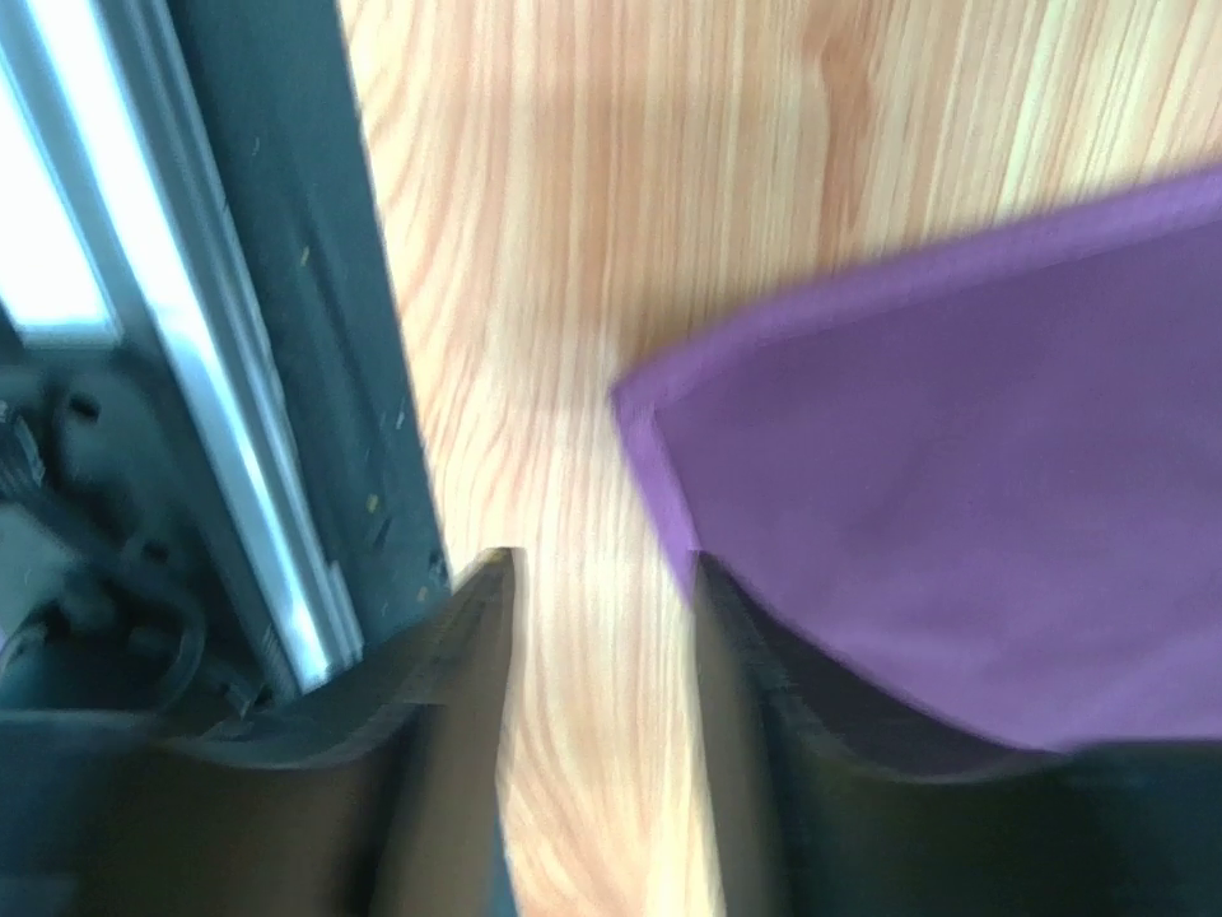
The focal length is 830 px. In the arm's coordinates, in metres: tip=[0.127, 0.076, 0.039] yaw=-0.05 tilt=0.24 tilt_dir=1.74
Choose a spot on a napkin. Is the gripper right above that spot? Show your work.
Napkin: pixel (1082, 498)
Spot straight below the gripper: (614, 452)
Gap right in the image ~ 0.101 m
Gap up in the image ~ -0.007 m
Image right, in the arm's axes = (cos(yaw), sin(yaw)) = (cos(-0.05), sin(-0.05)) = (0.999, -0.050)
Image up, in the arm's axes = (-sin(yaw), cos(yaw)) = (0.050, 0.999)
Move = gap right * image right + gap up * image up = 0.101 * (0.999, -0.050) + (-0.007) * (0.050, 0.999) = (0.101, -0.012) m
Target = tip + move = (0.127, 0.076) + (0.101, -0.012) = (0.228, 0.064) m
Distance to move = sqrt(0.101**2 + (-0.012)**2) = 0.102 m
Lined up (within 0.02 m)? 0.102 >= 0.02, so no
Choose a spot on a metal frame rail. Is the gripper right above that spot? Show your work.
Metal frame rail: pixel (260, 382)
Spot straight below the gripper: (614, 452)
Gap right in the image ~ -0.080 m
Gap up in the image ~ 0.008 m
Image right, in the arm's axes = (cos(yaw), sin(yaw)) = (cos(-0.05), sin(-0.05)) = (0.999, -0.050)
Image up, in the arm's axes = (-sin(yaw), cos(yaw)) = (0.050, 0.999)
Move = gap right * image right + gap up * image up = -0.080 * (0.999, -0.050) + 0.008 * (0.050, 0.999) = (-0.080, 0.012) m
Target = tip + move = (0.127, 0.076) + (-0.080, 0.012) = (0.047, 0.088) m
Distance to move = sqrt((-0.080)**2 + 0.012**2) = 0.081 m
Lined up (within 0.02 m)? 0.081 >= 0.02, so no
